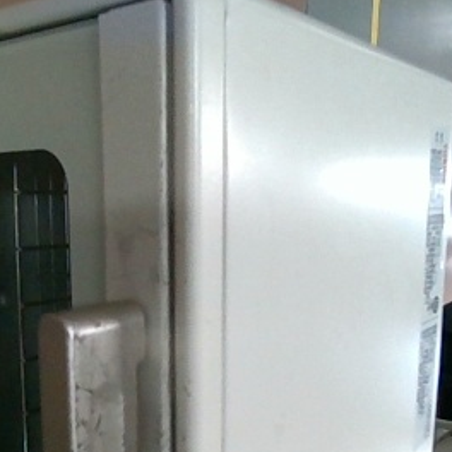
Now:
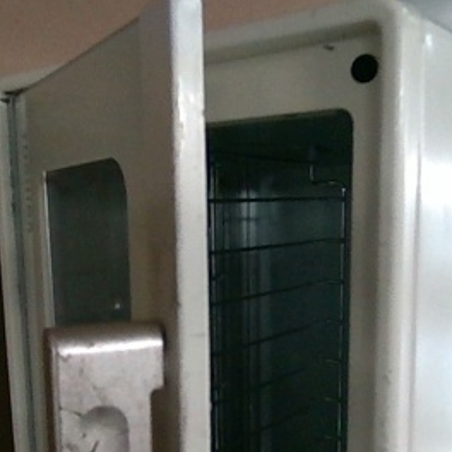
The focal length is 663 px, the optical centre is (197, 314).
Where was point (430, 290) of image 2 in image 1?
[249, 289]
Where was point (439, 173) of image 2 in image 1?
[260, 161]
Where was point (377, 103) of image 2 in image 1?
[169, 80]
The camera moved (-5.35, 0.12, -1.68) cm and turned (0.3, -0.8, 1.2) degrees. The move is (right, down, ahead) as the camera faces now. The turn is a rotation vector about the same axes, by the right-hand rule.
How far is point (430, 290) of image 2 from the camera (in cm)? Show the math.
In image 1: (249, 289)
Lens distortion: small
With the camera's turn undone = (249, 289) rotated by (-0.3, 0.8, -1.2) degrees = (258, 291)
Parallax in x = 258 - 430 = -172 px
Pixels from centre = 258 - 197 = 61 px
Depth = (focal length * move right - pixels from centre * move ahead) / parallax = (663 * (-5.35) - 61 * (-1.68)) / (-172) = (-3547.05 - (-102.48)) / (-172) = -3444.57 / (-172) = 20.0 cm
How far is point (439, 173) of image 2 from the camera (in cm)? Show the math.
In image 1: (260, 161)
Lens distortion: small
With the camera's turn undone = (260, 161) rotated by (-0.3, 0.8, -1.2) degrees = (266, 163)
Parallax in x = 266 - 439 = -173 px
Pixels from centre = 266 - 197 = 69 px
Depth = (focal length * move right - pixels from centre * move ahead) / parallax = (663 * (-5.35) - 69 * (-1.68)) / (-173) = (-3547.05 - (-115.92)) / (-173) = -3431.13 / (-173) = 19.8 cm
